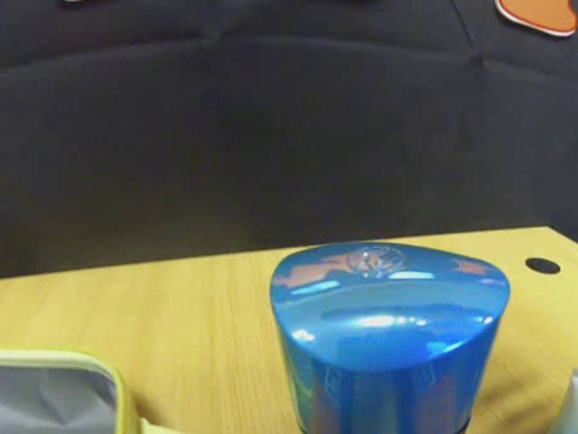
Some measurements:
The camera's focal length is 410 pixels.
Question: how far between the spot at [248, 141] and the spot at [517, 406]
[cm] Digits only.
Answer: 41.0

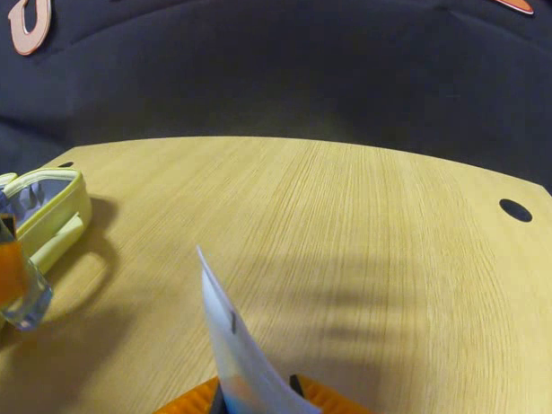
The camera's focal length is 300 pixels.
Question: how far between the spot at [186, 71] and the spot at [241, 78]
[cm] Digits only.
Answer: 9.9

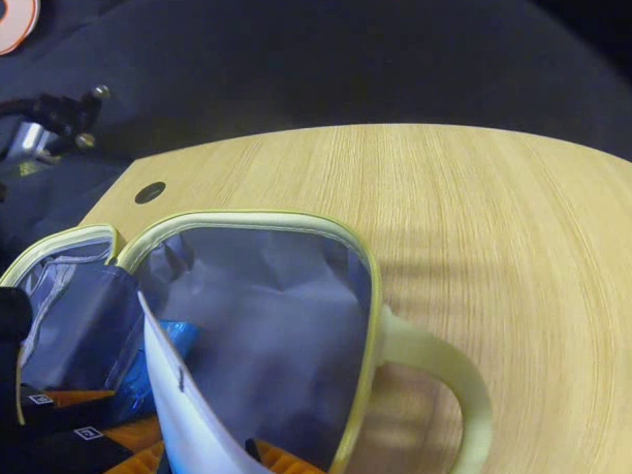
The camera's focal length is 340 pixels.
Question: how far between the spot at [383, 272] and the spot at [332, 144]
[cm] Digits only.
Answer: 23.2

